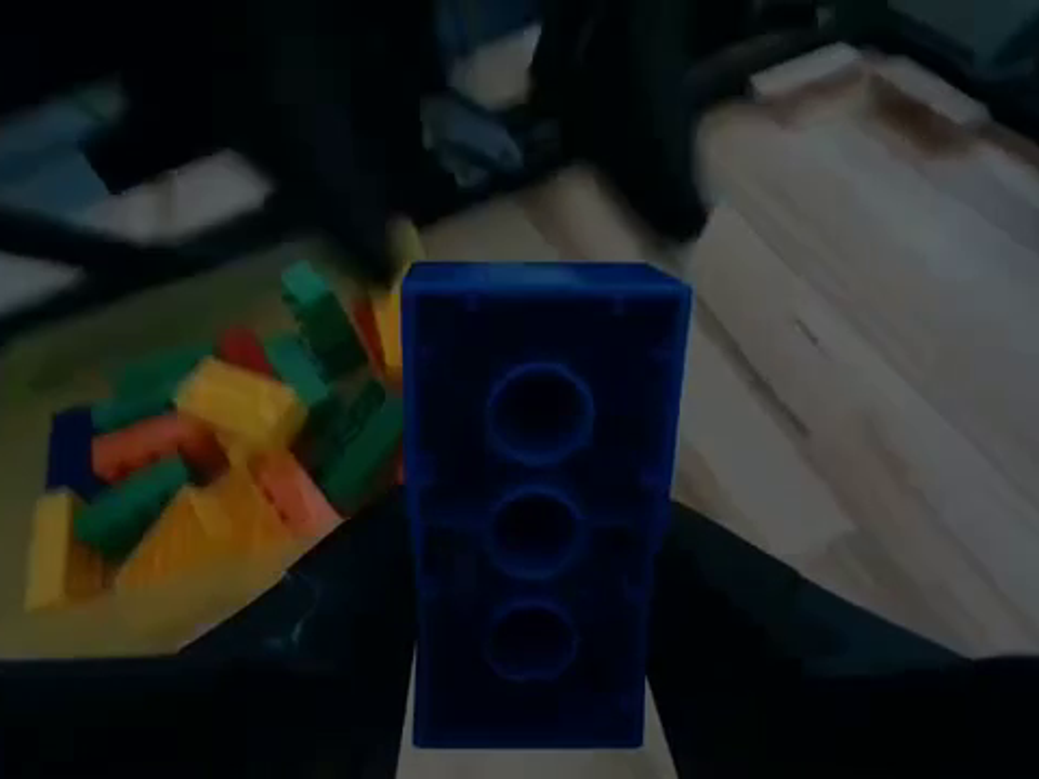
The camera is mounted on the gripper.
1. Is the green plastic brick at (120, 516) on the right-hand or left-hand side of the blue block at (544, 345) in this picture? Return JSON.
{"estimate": "left"}
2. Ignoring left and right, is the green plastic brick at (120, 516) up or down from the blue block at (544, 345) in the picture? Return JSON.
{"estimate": "down"}
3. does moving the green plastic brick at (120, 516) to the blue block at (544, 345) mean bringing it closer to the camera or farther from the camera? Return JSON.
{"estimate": "closer"}
